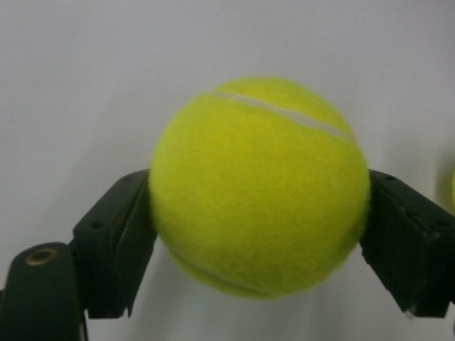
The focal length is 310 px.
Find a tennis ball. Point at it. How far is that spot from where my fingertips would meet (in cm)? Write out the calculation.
Where the fingertips would meet: at (251, 191), depth ≈ 11.4 cm
Tennis ball: at (259, 174), depth ≈ 7.7 cm
Ahead = object depth - fingertip depth = 7.7 - 11.4 = -3.7 cm
Right of the fingertips ≈ -0.1 cm
Down from the fingertips ≈ -0.7 cm
Straight-line distance = √(ahead² + right² + down²) = √((-3.7)² + (-0.1)² + (-0.7)²) = 3.8 cm
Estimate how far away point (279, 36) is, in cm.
19.7
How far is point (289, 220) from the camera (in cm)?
7.6
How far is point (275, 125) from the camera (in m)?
0.08
